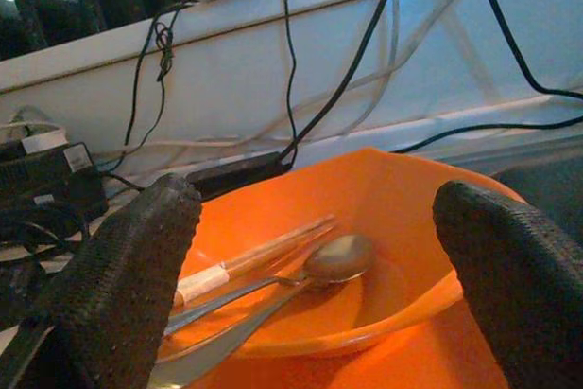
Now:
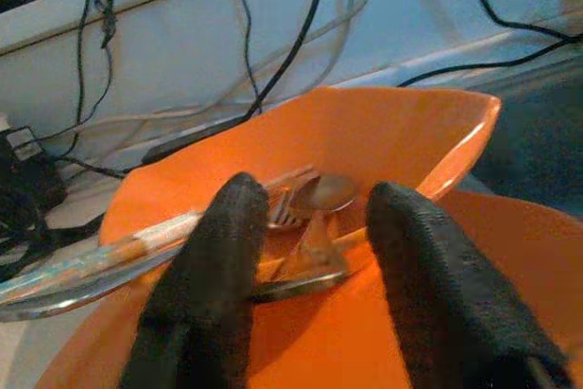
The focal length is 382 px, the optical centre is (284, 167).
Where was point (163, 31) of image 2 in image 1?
[214, 67]
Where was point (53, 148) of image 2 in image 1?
[102, 162]
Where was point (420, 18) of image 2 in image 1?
[459, 75]
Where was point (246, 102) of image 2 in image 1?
[283, 139]
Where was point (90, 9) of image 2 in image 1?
[151, 43]
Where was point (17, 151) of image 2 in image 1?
[71, 165]
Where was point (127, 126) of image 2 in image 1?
[170, 150]
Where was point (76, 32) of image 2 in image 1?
[136, 61]
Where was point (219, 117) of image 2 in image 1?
[256, 150]
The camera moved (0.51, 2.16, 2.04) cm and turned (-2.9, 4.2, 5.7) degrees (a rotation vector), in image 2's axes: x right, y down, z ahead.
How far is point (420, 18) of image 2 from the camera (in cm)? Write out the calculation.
Same point in image 1: (459, 75)
Lens distortion: small
Without the rotation = (459, 75) rotated by (2.9, -4.2, -5.7) degrees = (418, 42)
Parallax in y = 42 - 18 = 24 px
Pixels from centre = 42 - 167 = -125 px
Depth = (focal length · move down - pixels from centre · move ahead) / parallax = (382 · 2.16 - (-125) · 2.04) / 24 = (825.12 - (-255)) / 24 = 1080.12 / 24 = 45.0 cm
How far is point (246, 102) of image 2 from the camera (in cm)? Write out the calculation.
Same point in image 1: (283, 139)
Lens distortion: small
Without the rotation = (283, 139) rotated by (2.9, -4.2, -5.7) degrees = (251, 121)
Parallax in y = 121 - 102 = 19 px
Pixels from centre = 121 - 167 = -46 px
Depth = (focal length · move down - pixels from centre · move ahead) / parallax = (382 · 2.16 - (-46) · 2.04) / 19 = (825.12 - (-93.84)) / 19 = 918.96 / 19 = 48.4 cm
